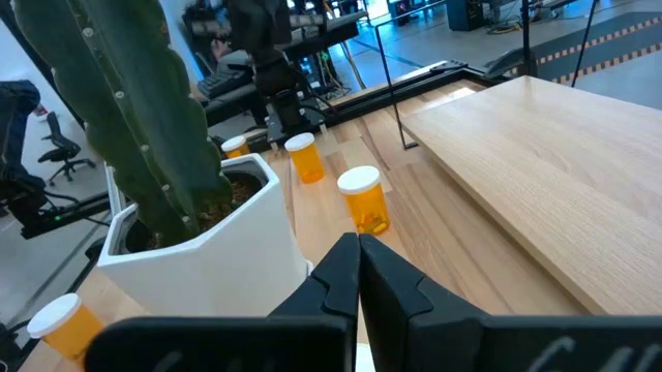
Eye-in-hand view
### how far ahead along the gripper direction is the white pot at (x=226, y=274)
8.7 cm

### Side of the round white cap at (x=58, y=311) with respect to the end effector: left or right?
Left

### Please report the left/right offset of the white pot from the gripper.
Left: 7.6 cm

### Measured only along the gripper's pointing direction, how far away from the fingertips is the round white cap at (x=58, y=311)?
16.0 cm

### Looking at this wrist-camera photo, should the end effector go up or down to be pointed right at the white pot?
Down

### Looking through the gripper camera, what's the vertical distance between the gripper's aim line and the round white cap at (x=58, y=311)?
Down: 16.7 cm

